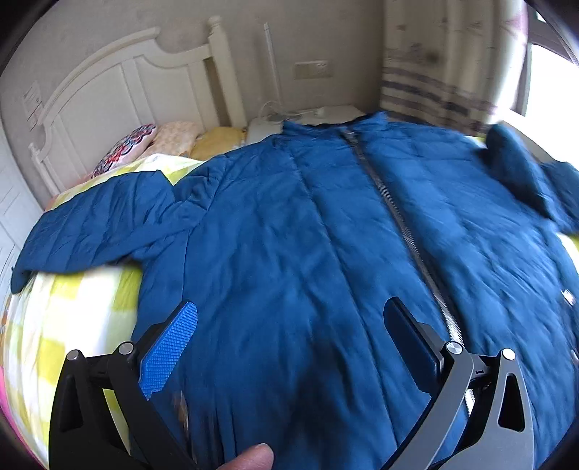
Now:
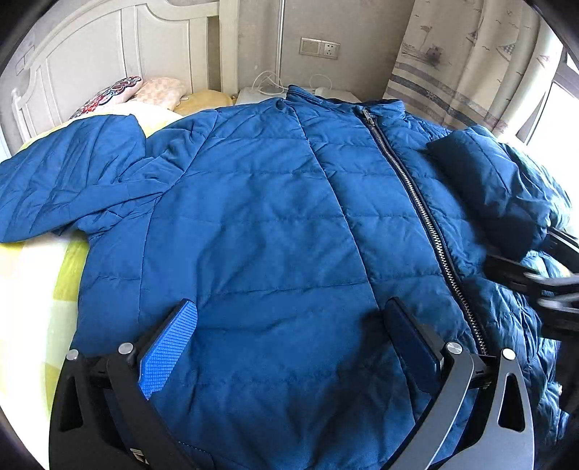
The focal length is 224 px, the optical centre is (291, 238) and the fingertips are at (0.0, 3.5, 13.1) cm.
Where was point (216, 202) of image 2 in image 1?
[233, 228]
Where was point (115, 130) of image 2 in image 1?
[148, 184]
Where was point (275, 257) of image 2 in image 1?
[274, 263]
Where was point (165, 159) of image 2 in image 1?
[191, 202]
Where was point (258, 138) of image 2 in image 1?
[260, 175]
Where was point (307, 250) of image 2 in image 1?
[296, 254]
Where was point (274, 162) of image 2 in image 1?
[271, 193]
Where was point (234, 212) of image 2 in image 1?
[245, 234]
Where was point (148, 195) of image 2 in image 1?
[183, 230]
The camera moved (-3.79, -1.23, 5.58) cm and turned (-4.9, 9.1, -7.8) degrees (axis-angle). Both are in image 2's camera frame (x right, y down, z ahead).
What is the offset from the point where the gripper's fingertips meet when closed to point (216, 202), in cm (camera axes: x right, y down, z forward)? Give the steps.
Match in image 1: (233, 228)
Lens distortion: small
Corrected for the turn = (233, 228) rotated by (4.9, -9.1, 7.8) degrees = (196, 197)
Disparity in x = 196 - 216 = -20 px
Pixels from centre = 196 - 291 = -95 px
Depth = (focal length × move right - pixels from centre × move ahead) / disparity = (224 × (-3.79) - (-95) × 5.58) / (-20) = (-848.96 - (-530.1)) / (-20) = -318.86 / (-20) = 15.9 cm
Right of the camera ≈ -5.6 cm
Down from the camera ≈ -2.7 cm
Offset = (right, down, depth) - fingertips = (-5.6, -2.7, 15.9) - (0.0, 3.5, 13.1) = (-5.6, -6.2, 2.8) cm
Between the fingers? no
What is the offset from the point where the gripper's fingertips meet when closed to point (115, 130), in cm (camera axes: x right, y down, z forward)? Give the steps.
Match in image 1: (148, 184)
Lens distortion: too large to triangulate
Depth ≈ 14.6 cm
Right of the camera ≈ -16.9 cm
Down from the camera ≈ -10.4 cm
Offset = (right, down, depth) - fingertips = (-16.9, -10.4, 14.6) - (0.0, 3.5, 13.1) = (-16.9, -13.9, 1.5) cm
Between the fingers? no
